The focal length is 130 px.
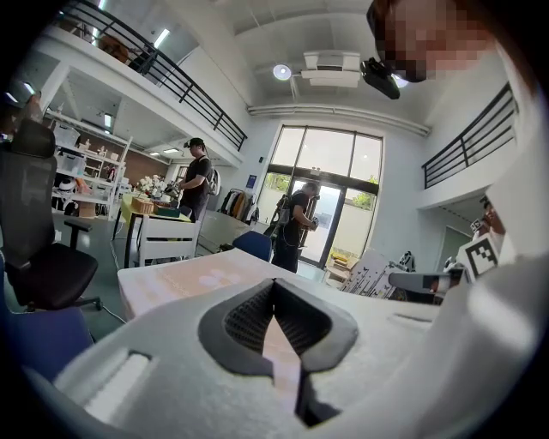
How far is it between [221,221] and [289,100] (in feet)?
15.308

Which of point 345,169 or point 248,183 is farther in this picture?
point 248,183

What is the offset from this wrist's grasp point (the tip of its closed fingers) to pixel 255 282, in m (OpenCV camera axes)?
(-0.089, 0.237, 0.417)

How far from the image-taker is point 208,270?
0.488 m

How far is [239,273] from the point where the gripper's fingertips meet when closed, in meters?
0.530

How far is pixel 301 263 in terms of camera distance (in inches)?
139.67

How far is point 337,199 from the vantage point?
11.513 ft

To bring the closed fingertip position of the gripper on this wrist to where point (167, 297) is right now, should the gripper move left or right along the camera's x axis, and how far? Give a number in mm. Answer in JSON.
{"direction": "left", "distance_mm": 302}

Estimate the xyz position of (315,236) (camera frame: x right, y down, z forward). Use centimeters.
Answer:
(119.8, 57.8, 362.1)

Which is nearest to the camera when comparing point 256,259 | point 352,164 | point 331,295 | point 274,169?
point 331,295

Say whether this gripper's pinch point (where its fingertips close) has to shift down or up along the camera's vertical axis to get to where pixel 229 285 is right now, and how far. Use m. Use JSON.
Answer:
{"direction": "down", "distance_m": 0.211}

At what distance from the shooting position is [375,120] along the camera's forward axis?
2.778m

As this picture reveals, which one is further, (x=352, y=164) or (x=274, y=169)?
(x=274, y=169)

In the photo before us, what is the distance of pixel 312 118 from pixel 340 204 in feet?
9.876

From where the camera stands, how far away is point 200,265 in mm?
503

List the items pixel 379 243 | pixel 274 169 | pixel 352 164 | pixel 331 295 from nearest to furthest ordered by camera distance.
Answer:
pixel 331 295 → pixel 379 243 → pixel 352 164 → pixel 274 169

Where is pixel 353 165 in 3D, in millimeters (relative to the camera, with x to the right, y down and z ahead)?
(2416, -1551, 3400)

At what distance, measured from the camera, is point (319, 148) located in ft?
12.589

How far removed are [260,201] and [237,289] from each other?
3983mm

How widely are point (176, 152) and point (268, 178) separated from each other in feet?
11.887

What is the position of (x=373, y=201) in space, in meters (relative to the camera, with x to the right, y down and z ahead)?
(2.841, -0.434, 3.146)

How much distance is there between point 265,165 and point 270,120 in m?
1.977

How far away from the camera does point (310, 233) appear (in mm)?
3677

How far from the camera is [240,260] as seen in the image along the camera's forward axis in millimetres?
716

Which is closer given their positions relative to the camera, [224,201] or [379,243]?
[379,243]

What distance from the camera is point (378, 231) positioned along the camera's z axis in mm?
2764

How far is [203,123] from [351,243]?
16.538ft
